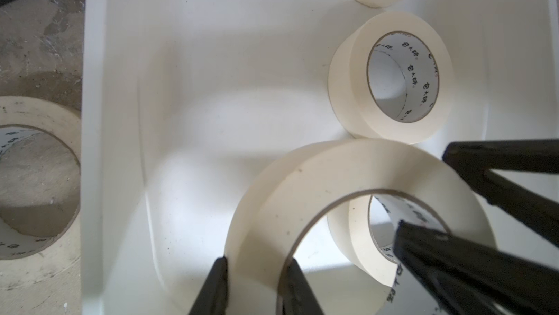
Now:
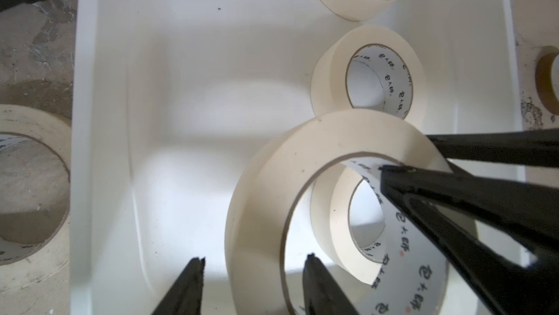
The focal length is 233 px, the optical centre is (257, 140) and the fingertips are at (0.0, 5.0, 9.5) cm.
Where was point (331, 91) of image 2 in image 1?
[352, 88]
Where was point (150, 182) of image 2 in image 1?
[163, 179]
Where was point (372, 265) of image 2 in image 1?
[391, 267]
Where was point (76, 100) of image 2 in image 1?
[84, 105]
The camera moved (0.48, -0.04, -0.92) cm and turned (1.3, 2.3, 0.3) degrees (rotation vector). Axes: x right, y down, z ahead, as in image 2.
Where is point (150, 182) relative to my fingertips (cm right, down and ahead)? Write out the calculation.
In image 1: (163, 179)
Lens distortion: small
Corrected for the turn = (163, 179) rotated by (-1.3, -2.3, -0.3) degrees = (152, 186)
Disparity in y = 186 - 182 = 4 px, too small to triangulate
Depth by eye ≈ 19.8 cm
Right of the camera ≈ -9.1 cm
Down from the camera ≈ 3.4 cm
Offset = (right, down, depth) - fingertips = (-9.1, 3.4, 19.8) - (0.0, 5.0, 9.5) = (-9.1, -1.6, 10.3) cm
Would the fingertips close on that exact spot? no
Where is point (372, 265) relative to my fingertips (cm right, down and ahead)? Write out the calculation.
In image 1: (391, 267)
Lens distortion: small
Corrected for the turn = (391, 267) rotated by (-1.3, -2.3, -0.3) degrees = (381, 270)
Disparity in x = 381 - 372 = 9 px, too small to triangulate
Depth by eye ≈ 21.1 cm
Right of the camera ≈ 10.4 cm
Down from the camera ≈ 10.6 cm
Offset = (right, down, depth) - fingertips = (10.4, 10.6, 21.1) - (0.0, 5.0, 9.5) = (10.4, 5.6, 11.6) cm
Would the fingertips close on that exact spot? no
